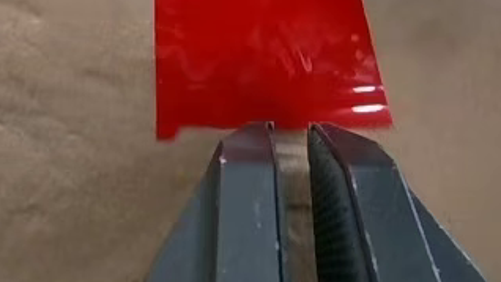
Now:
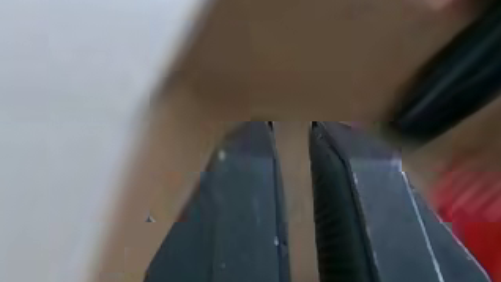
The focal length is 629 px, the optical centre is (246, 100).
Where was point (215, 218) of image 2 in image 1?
on the gripper
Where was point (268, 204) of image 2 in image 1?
on the gripper
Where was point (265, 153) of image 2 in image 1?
on the gripper
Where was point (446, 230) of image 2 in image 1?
on the gripper
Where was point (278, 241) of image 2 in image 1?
on the gripper
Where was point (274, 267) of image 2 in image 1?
on the gripper
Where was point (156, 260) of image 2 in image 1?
on the gripper
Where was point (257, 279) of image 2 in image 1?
on the gripper
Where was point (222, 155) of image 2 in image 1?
on the gripper
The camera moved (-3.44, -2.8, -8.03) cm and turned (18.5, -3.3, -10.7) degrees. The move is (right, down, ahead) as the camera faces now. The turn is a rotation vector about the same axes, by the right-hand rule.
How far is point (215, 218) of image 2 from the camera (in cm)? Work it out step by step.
Match in image 1: it moves with the camera, so can't triangulate
Depth ~ 6.8 cm
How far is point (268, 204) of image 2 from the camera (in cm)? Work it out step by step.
Match in image 1: it moves with the camera, so can't triangulate
Depth ~ 7.0 cm
